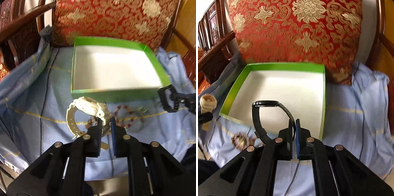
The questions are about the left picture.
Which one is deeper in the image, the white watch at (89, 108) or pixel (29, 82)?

Pixel (29, 82), it's more distant.

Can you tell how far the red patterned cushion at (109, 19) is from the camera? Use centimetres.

That's 21.1 centimetres.

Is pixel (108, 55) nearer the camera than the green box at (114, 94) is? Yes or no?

No.

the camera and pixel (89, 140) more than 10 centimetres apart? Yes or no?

No.

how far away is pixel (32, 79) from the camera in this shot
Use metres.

Around 0.183 metres.

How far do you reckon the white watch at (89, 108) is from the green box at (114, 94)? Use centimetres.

Close to 9.9 centimetres.

